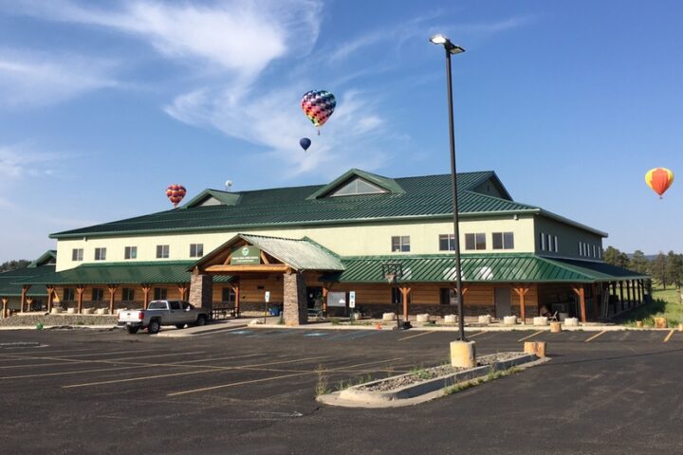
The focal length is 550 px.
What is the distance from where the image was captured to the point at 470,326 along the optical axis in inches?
1350

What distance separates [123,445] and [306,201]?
44403 mm

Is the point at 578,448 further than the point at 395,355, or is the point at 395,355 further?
the point at 395,355

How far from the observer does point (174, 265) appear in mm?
49812

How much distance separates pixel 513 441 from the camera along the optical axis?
338 inches

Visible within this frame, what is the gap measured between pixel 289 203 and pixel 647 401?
44.2 meters

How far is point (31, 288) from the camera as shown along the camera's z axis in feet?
190

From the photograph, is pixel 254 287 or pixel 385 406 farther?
pixel 254 287

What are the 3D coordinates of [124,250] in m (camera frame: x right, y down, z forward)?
(-21.04, 2.26, 53.47)

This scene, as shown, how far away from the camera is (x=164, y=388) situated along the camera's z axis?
45.3 ft

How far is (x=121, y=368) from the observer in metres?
17.8

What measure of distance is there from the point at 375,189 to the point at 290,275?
1583 cm

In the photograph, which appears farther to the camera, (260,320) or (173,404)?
(260,320)

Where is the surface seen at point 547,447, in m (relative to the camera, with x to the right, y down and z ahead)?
(3.08, 3.29, 8.21)

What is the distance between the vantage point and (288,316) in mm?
37031

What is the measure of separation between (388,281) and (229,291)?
1714 cm

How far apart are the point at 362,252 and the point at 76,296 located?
29457mm

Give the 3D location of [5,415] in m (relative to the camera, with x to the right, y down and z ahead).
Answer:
(-6.53, 3.66, 10.70)

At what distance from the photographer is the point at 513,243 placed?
1512 inches

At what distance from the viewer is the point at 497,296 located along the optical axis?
3791cm

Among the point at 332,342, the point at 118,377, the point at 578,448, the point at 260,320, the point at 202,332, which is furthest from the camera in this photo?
the point at 260,320

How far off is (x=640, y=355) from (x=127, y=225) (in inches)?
1941

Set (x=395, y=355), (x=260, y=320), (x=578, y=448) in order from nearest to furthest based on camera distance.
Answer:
(x=578, y=448) < (x=395, y=355) < (x=260, y=320)
